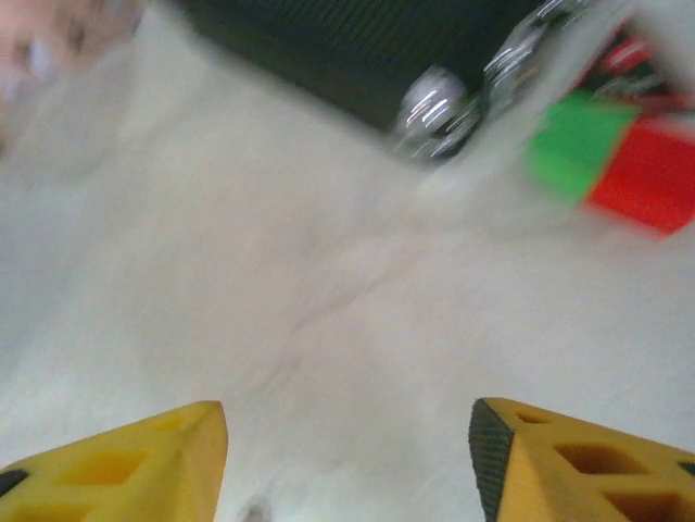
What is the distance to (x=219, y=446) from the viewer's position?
90 millimetres

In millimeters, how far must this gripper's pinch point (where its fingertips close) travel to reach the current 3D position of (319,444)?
135

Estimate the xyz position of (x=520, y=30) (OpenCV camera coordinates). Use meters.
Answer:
(0.076, -0.098, 0.179)

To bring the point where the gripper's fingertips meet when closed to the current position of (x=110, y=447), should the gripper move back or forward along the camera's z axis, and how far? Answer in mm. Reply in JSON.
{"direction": "back", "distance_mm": 21}

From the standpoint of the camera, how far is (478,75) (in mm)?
172

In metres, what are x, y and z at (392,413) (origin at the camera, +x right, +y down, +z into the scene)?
(0.025, 0.074, 0.208)

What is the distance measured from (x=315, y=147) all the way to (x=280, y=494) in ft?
0.622

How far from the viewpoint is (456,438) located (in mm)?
198

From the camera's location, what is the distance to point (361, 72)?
0.176 meters

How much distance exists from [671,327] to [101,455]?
8.46 inches

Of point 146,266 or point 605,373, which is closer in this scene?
point 605,373

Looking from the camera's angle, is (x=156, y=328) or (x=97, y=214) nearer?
(x=156, y=328)

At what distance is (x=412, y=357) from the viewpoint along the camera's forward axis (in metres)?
0.211

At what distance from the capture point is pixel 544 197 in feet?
0.686

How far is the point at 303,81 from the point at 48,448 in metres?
0.267

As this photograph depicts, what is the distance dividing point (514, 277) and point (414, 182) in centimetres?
7.2

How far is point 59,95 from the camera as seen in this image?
1.072 feet

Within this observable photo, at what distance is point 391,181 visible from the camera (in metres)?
0.234

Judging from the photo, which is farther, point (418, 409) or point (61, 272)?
point (61, 272)

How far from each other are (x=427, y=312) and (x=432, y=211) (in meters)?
0.053

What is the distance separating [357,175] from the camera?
0.240 metres

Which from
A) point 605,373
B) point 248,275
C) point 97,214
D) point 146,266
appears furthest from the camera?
point 97,214

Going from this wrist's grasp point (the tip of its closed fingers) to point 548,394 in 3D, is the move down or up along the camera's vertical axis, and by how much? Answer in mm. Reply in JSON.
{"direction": "down", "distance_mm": 24}

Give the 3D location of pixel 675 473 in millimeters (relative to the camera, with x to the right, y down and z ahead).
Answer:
(47, 30, 60)

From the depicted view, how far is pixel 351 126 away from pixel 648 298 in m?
0.172

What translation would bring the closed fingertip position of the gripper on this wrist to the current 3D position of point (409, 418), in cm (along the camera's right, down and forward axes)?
(3.1, 4.0, 11.3)

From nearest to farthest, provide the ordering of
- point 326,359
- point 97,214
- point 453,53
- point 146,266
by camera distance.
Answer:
point 453,53 → point 326,359 → point 146,266 → point 97,214
